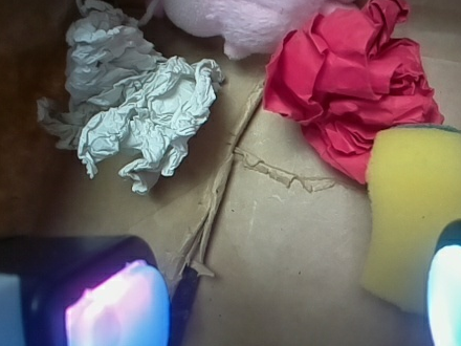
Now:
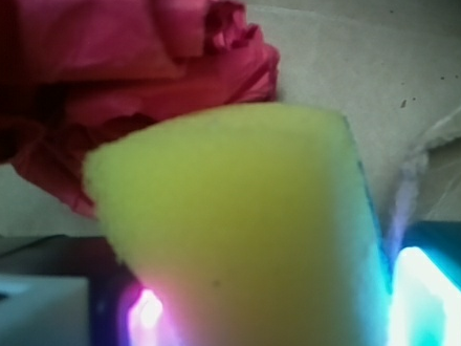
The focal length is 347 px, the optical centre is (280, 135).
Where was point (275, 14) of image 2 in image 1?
[443, 64]
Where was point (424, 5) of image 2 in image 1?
out of view
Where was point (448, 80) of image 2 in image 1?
out of view
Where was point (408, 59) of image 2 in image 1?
out of view
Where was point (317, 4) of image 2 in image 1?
out of view
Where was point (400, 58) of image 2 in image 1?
out of view
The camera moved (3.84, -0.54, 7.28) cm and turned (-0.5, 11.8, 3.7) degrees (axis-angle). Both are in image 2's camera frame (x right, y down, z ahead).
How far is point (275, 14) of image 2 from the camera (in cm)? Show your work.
Match in image 1: (443, 64)
Lens distortion: small
Without the rotation = (443, 64) rotated by (0.5, -11.8, -3.7) degrees = (358, 58)
Parallax in x = 358 - 275 = 83 px
Pixels from centre = 358 - 280 = 78 px
Depth = (focal length * move right - pixels from centre * move ahead) / parallax = (347 * 3.84 - 78 * 7.28) / 83 = (1332.48 - 567.84) / 83 = 764.64 / 83 = 9.2 cm
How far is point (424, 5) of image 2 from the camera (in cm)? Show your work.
Match in image 1: out of view, so can't triangulate
Depth by eye: about 8.6 cm
